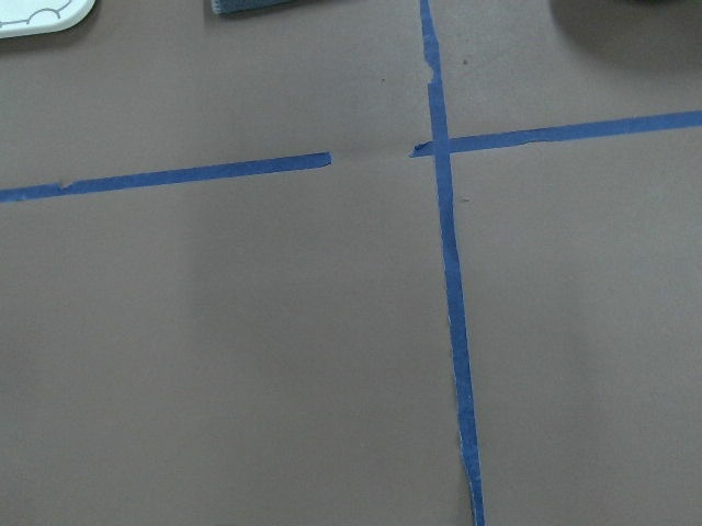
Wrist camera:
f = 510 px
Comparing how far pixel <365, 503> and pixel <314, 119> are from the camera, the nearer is pixel <365, 503>.
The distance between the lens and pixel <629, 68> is 32.1 centimetres.
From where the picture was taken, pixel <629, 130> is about 31.4 centimetres away.
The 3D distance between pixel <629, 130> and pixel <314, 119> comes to 20.0 centimetres.
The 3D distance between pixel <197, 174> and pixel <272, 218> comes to 6.3 centimetres.
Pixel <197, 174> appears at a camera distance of 34.6 centimetres.
